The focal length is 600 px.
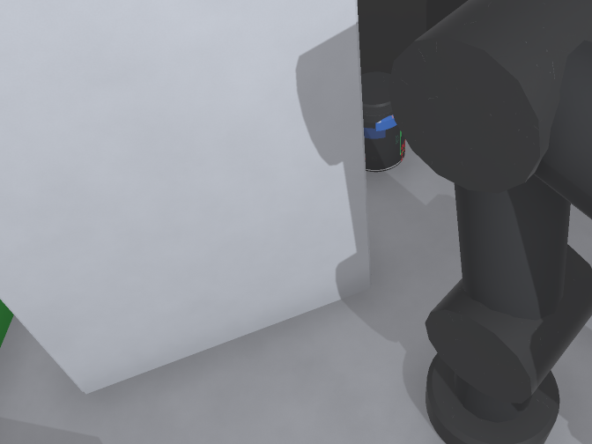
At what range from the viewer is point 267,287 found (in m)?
0.53

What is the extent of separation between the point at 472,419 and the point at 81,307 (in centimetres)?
31.2

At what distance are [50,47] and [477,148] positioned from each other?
22.5 cm

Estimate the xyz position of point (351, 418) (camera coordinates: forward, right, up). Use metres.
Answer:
(0.500, 0.047, -0.165)

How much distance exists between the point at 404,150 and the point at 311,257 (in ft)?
0.76

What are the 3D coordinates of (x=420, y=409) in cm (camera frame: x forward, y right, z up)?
(49.8, 10.4, -15.7)

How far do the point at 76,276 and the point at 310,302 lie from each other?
0.22 m

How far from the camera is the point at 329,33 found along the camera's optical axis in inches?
14.50

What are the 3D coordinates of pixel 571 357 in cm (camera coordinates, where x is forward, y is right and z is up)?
(51.1, 23.7, -11.7)

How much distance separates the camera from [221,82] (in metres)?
0.37

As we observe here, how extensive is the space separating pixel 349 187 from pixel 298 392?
188 mm

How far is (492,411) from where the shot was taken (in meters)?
0.44

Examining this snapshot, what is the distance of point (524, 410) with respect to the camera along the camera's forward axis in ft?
1.48

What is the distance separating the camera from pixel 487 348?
13.97 inches

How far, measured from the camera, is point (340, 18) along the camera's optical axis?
0.36 meters

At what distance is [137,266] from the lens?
0.46m

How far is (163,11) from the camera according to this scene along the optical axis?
324 mm

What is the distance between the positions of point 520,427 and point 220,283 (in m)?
0.26
